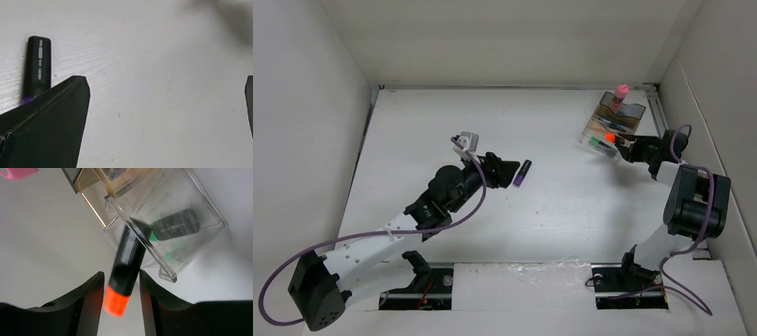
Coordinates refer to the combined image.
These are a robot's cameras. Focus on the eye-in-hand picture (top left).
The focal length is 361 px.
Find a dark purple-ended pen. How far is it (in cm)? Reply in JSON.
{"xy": [38, 66], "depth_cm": 36.5}
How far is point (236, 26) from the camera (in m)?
0.60
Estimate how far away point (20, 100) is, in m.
0.35
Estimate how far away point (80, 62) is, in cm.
40.9
